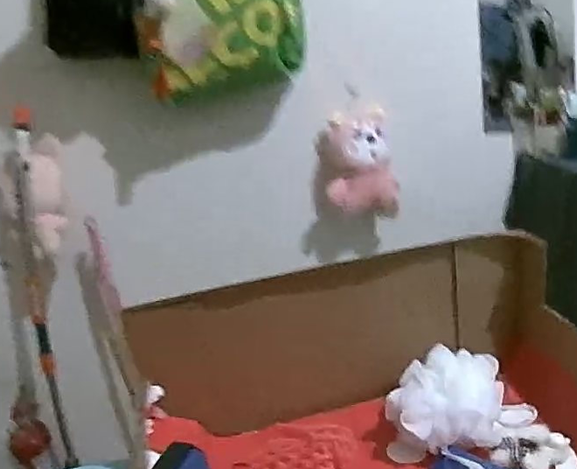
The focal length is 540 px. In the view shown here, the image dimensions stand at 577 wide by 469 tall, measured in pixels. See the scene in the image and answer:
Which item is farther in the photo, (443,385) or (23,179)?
(23,179)

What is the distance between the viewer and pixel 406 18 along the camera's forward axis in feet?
3.83

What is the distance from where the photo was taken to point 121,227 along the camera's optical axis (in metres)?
1.21

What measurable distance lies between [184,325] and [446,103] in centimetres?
101.4

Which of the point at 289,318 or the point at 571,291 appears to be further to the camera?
the point at 571,291

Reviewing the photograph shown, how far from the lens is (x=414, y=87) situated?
3.995ft

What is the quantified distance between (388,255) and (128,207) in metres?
0.89

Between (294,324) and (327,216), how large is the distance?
852 mm

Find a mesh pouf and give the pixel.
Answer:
(452,397)

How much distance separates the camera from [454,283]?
0.45 m

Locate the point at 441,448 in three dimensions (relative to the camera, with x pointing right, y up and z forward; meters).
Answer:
(0.110, -0.157, 0.363)

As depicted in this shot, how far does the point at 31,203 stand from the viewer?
1.05 metres

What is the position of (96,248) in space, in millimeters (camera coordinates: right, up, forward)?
(-423, -20, 1134)

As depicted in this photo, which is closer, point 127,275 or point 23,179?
point 23,179

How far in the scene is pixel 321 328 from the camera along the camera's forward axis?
1.443 ft

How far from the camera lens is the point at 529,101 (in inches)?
49.54

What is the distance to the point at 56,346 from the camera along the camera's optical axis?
1.25 meters

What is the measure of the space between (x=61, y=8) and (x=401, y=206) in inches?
35.26
